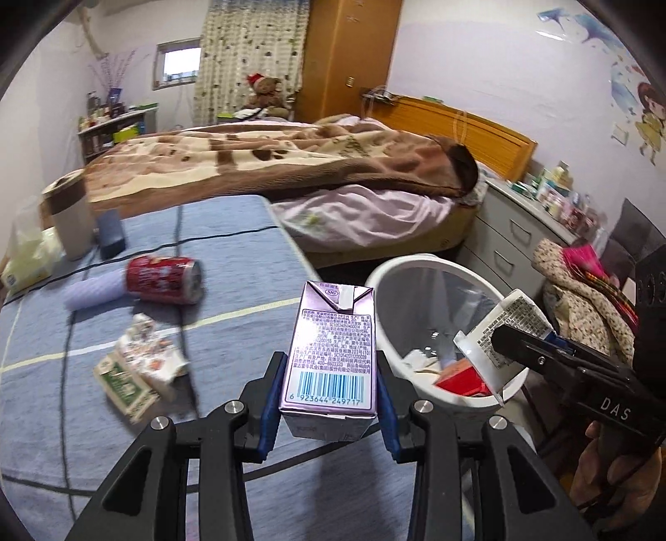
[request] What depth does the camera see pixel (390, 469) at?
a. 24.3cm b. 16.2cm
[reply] b.
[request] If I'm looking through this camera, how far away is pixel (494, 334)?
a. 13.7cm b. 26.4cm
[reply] a.
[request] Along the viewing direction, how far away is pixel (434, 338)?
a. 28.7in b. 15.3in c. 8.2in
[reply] b.
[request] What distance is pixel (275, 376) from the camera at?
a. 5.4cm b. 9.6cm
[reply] b.
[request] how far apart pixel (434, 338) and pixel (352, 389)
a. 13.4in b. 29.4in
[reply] a.
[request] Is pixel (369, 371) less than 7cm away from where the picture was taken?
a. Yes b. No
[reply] b.
